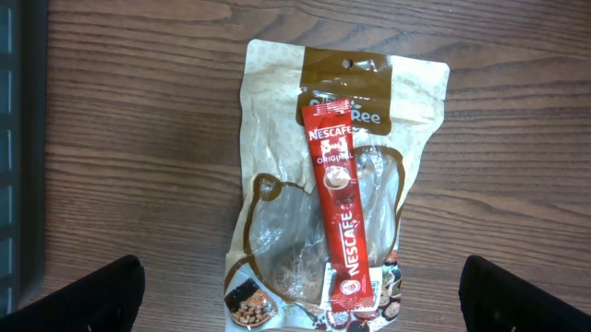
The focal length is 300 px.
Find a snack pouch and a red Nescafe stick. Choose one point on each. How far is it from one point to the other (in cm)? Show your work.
Snack pouch: pixel (280, 285), depth ≈ 23.0 cm
Red Nescafe stick: pixel (327, 116), depth ≈ 20.5 cm
Gap across the image ≈ 13.0 cm
Depth gap = 23.0 − 20.5 = 2.5 cm
Distance = √(gap across the image² + depth gap²) = √(13.0² + 2.5²) = 13.2 cm
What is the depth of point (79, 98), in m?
0.230
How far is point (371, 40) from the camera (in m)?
0.231
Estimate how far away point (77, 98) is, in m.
0.230
